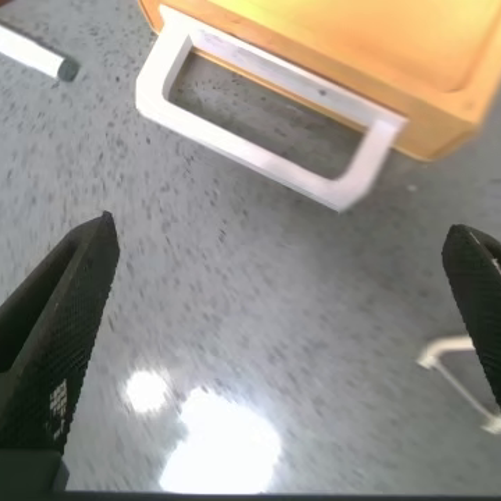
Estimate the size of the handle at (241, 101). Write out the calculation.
True span ~ 14.5 cm
Edges: (149, 56), (379, 168)
Apparent span = sqrt((379 - 149)**2 + (168 - 56)**2) = 256 px
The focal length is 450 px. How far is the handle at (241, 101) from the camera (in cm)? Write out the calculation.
Depth = focal length * true span / apparent span = 450 * 14.5 / 256 = 25.5 cm
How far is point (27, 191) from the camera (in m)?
0.304
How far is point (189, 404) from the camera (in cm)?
29.2
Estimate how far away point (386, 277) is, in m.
0.288
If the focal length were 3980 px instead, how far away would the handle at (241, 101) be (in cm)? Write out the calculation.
Depth = focal length * true span / apparent span = 3980 * 14.5 / 256 = 225.4 cm
